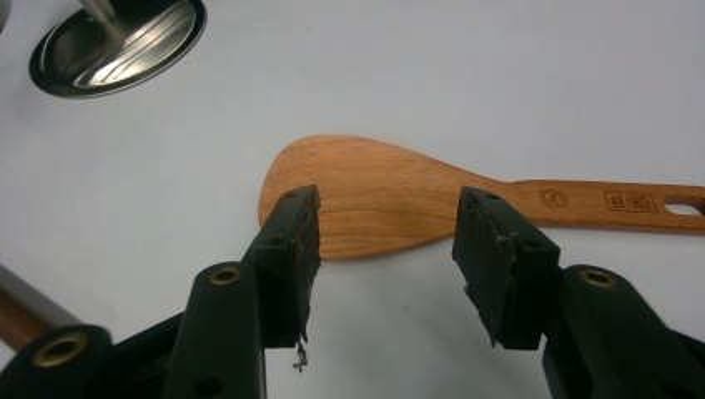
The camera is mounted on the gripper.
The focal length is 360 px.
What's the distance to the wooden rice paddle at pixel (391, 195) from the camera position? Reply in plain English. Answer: Relative to the camera, the wooden rice paddle at pixel (391, 195) sits at a depth of 7.4in.
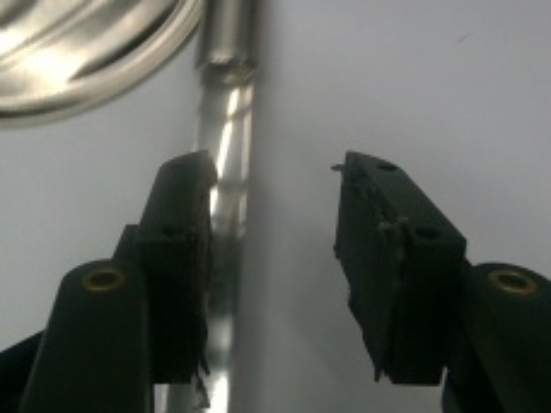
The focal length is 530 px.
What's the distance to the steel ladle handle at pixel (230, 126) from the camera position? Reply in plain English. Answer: Relative to the camera, the steel ladle handle at pixel (230, 126) sits at a depth of 6.6in.
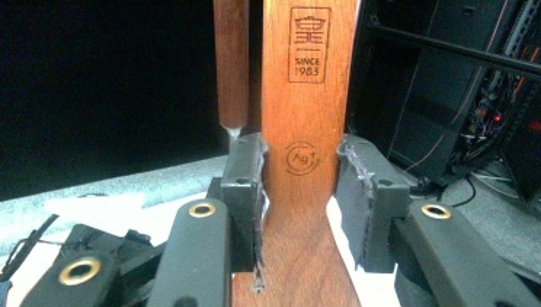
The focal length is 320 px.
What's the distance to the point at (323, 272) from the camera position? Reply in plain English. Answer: Relative to the camera, the point at (323, 272) sits at a depth of 3.9in.
